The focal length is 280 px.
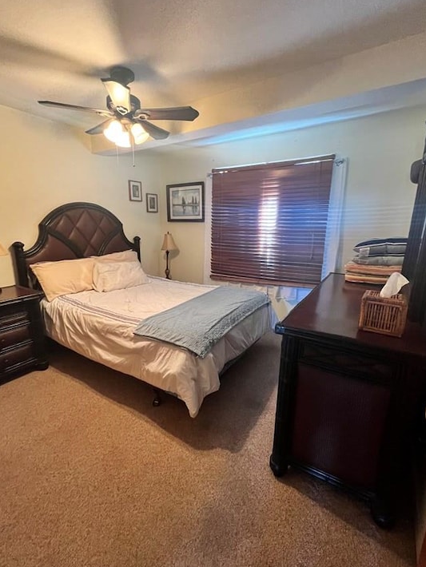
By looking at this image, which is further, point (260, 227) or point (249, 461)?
point (260, 227)

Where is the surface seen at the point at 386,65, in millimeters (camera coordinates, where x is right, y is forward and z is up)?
(1082, 1797, 1370)

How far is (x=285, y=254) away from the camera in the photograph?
3368 millimetres

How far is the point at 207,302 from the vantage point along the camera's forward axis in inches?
101

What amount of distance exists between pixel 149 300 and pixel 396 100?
8.96ft

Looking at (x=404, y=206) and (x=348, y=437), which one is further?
(x=404, y=206)

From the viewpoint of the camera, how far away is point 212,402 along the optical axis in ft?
7.12

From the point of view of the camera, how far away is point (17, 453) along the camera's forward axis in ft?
5.39

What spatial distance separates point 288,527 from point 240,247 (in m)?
2.86

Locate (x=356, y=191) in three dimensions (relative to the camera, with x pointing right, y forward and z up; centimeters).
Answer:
(147, 293, 95)

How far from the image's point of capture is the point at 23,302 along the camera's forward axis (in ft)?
7.86

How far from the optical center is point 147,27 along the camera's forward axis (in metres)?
1.54

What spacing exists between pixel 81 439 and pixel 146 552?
0.84 m

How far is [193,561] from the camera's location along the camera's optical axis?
1.17 m

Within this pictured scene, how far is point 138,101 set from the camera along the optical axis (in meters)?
2.20

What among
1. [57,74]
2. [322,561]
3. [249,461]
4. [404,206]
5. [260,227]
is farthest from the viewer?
[260,227]

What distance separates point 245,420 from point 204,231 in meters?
2.66

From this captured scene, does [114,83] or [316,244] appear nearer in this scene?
[114,83]

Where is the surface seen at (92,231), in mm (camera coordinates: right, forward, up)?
(-1523, 3382, 646)

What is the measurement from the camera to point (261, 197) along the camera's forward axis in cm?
340

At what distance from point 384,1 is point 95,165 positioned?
119 inches

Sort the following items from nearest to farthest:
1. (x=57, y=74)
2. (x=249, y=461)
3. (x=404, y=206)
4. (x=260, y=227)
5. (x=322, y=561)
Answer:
(x=322, y=561) < (x=249, y=461) < (x=57, y=74) < (x=404, y=206) < (x=260, y=227)

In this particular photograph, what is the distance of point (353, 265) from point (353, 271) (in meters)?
0.05
